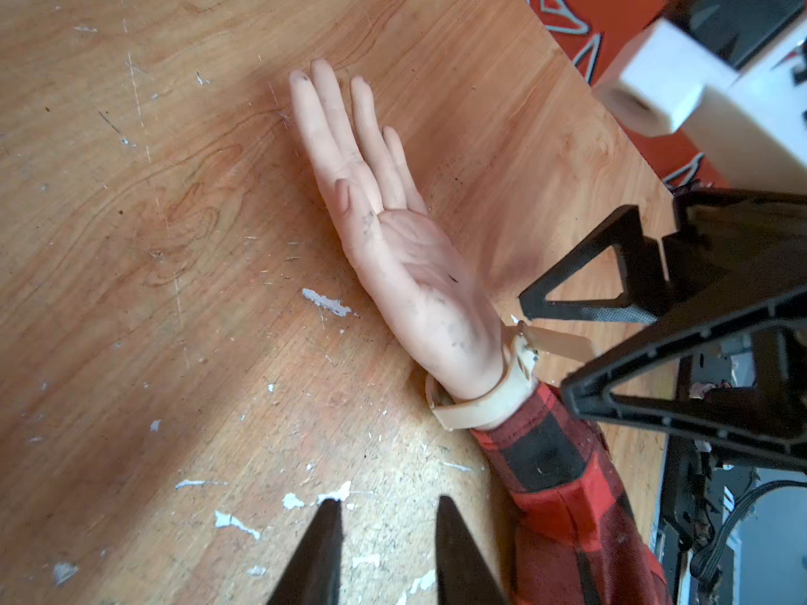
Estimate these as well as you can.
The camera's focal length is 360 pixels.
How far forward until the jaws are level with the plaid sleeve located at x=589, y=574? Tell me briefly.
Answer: Around 4.6 centimetres to go.
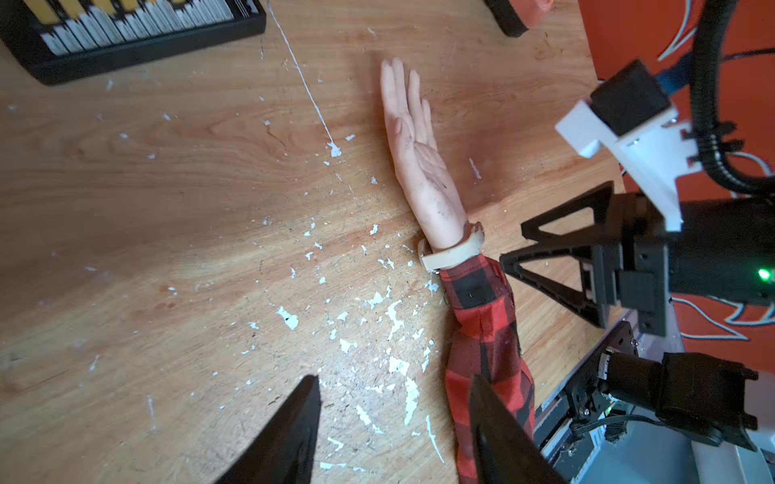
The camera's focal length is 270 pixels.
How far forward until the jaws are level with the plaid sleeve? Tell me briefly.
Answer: Around 11.5 centimetres to go.
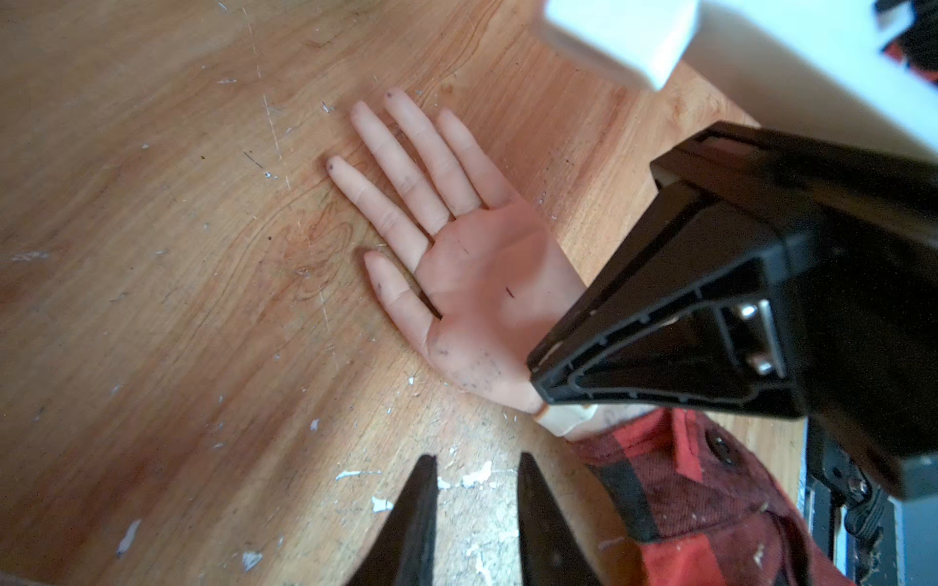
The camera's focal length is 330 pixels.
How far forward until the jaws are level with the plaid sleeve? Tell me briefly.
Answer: Around 2.0 centimetres to go.
